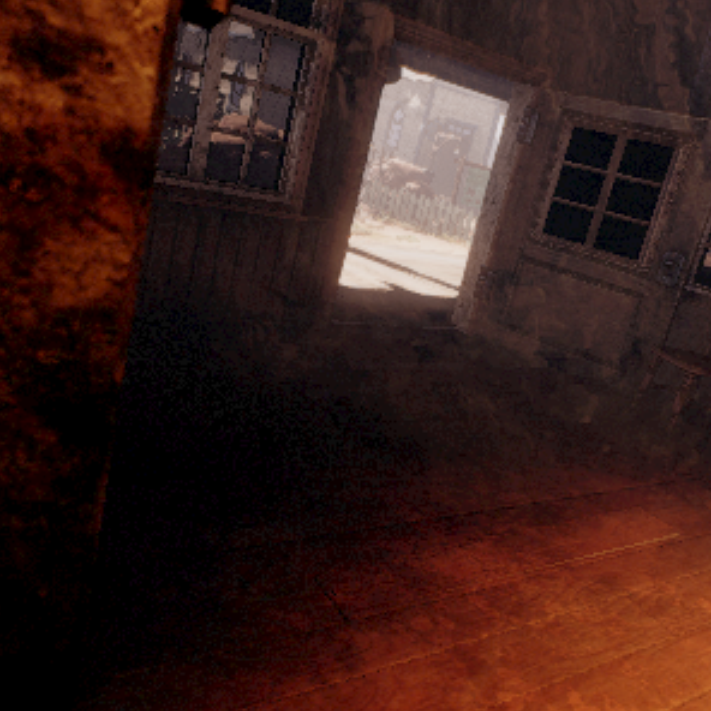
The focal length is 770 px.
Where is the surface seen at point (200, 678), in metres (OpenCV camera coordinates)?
(-0.42, 0.89, 2.15)

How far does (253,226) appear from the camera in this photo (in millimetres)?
5375

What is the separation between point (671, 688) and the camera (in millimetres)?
2550

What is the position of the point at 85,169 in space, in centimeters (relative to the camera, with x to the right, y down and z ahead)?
(-15, -10, 42)

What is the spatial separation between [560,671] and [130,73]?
2.54 metres

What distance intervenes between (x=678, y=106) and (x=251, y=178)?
1268cm

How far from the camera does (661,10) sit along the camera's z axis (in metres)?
6.64

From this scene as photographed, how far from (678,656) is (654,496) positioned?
1.56 meters

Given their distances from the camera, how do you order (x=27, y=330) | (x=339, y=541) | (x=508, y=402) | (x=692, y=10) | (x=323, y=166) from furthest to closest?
1. (x=692, y=10)
2. (x=323, y=166)
3. (x=508, y=402)
4. (x=339, y=541)
5. (x=27, y=330)

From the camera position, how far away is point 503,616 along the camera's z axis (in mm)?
2750

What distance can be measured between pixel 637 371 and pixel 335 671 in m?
4.46

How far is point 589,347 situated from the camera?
624 cm

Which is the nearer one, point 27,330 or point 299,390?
point 27,330

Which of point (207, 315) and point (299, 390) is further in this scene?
point (207, 315)

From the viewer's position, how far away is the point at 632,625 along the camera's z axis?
2.87 metres

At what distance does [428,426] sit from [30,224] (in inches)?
161

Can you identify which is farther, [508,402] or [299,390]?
[508,402]

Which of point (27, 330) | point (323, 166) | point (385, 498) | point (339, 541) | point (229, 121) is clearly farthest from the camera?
point (229, 121)

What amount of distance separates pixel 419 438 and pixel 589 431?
1451 millimetres

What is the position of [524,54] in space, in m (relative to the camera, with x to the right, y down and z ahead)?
(1.39, -2.45, 6.18)

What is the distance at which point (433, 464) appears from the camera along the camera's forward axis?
3.92 meters

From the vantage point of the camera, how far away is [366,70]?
544 cm

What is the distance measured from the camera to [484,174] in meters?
23.1
